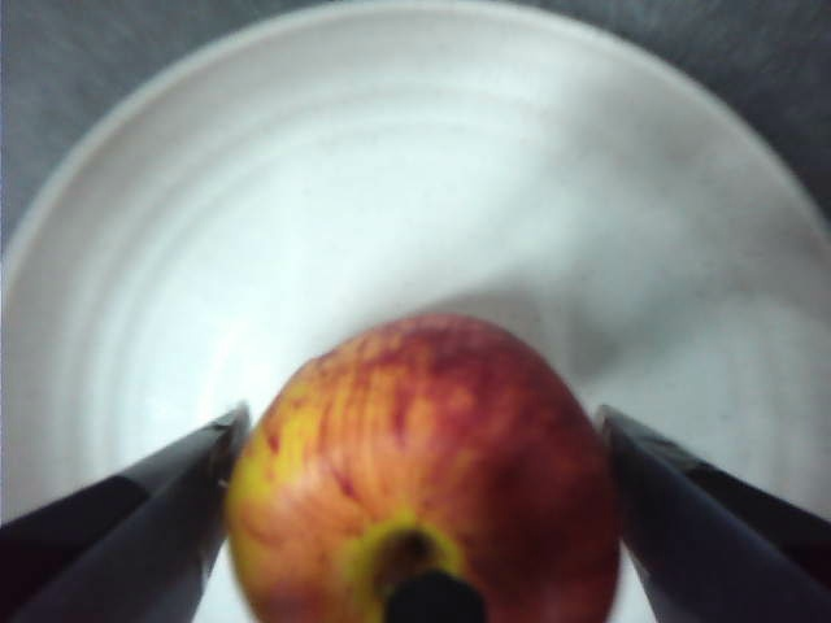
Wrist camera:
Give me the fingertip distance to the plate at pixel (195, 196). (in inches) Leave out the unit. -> 2.9
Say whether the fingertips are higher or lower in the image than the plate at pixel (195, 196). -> lower
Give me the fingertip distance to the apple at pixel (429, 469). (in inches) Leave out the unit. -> 2.1
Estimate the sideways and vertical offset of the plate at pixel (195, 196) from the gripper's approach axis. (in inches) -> 2.1 to the left and 1.9 up
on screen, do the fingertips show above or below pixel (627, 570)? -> above
